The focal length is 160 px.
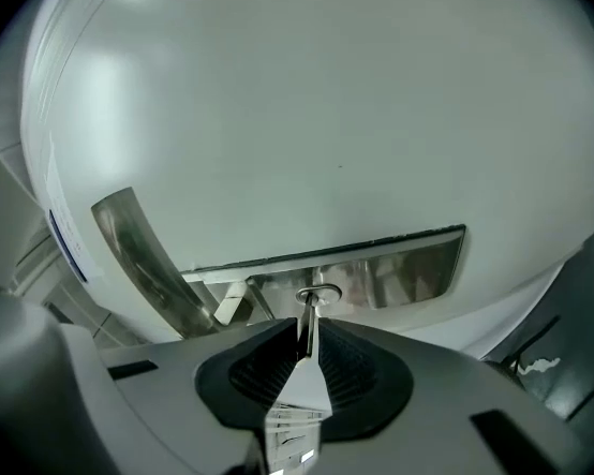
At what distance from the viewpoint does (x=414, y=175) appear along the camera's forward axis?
0.248 feet

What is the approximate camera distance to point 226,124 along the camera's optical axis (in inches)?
3.15

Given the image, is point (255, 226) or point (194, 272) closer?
point (255, 226)

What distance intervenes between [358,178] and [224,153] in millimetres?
80

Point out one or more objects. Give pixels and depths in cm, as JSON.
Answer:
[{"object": "lock cylinder", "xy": [320, 293], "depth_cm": 13.5}, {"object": "white door", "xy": [338, 107], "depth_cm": 6.7}]

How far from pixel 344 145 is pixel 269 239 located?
0.07 m

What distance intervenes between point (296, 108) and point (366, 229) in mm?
81

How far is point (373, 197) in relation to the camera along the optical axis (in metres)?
0.09

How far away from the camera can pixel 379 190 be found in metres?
0.08

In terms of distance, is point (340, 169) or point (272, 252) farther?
point (272, 252)

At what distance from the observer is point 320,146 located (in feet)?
0.26

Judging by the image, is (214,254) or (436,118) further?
(214,254)

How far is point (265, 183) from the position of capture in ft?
0.31

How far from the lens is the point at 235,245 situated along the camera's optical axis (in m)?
0.12

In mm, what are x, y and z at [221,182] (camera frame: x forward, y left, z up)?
(98, 49, 35)

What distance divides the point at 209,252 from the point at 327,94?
0.14m

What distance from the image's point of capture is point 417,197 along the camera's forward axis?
8.1 centimetres

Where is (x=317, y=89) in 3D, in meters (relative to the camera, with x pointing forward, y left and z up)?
(0.064, -0.009, 0.075)
